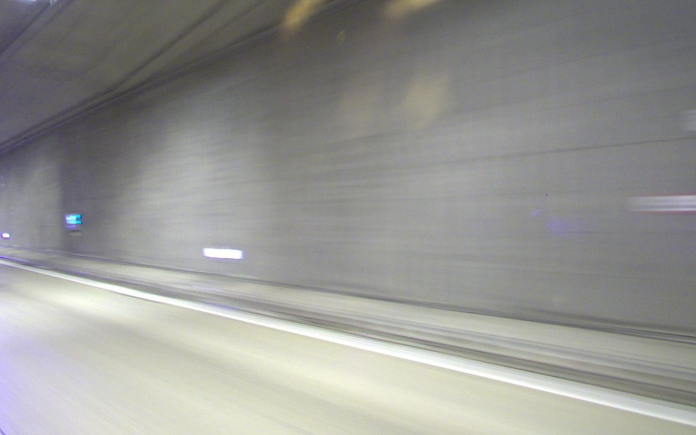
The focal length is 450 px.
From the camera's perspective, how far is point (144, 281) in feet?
34.5

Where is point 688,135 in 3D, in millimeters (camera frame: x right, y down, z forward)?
(3418, -805, 4668)

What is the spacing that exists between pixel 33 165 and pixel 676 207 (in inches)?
878

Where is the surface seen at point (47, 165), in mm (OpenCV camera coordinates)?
(-11973, -2024, 17723)

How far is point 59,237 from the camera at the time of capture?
56.2ft

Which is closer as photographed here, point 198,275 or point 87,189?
point 198,275

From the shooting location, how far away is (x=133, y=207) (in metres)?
12.7

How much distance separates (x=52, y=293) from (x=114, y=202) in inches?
172

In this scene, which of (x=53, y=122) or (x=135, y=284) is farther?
(x=53, y=122)

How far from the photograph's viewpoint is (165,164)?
37.5ft

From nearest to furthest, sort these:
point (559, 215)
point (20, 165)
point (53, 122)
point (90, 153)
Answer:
point (559, 215) < point (90, 153) < point (53, 122) < point (20, 165)

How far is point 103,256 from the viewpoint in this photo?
1423cm

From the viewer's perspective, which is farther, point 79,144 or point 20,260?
point 20,260

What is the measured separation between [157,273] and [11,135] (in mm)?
12545

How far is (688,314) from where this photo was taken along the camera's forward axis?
183 inches

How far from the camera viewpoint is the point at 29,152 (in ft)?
63.2

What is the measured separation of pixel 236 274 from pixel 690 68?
8101 millimetres

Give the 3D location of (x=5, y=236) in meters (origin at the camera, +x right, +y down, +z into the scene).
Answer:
(-17.85, 0.95, 23.13)

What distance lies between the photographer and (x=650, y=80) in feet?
15.9

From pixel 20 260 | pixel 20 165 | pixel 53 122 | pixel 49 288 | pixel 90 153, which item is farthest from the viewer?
pixel 20 165

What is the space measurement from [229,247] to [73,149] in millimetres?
9684

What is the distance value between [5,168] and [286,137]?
21487mm

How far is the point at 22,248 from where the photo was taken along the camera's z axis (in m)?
20.7
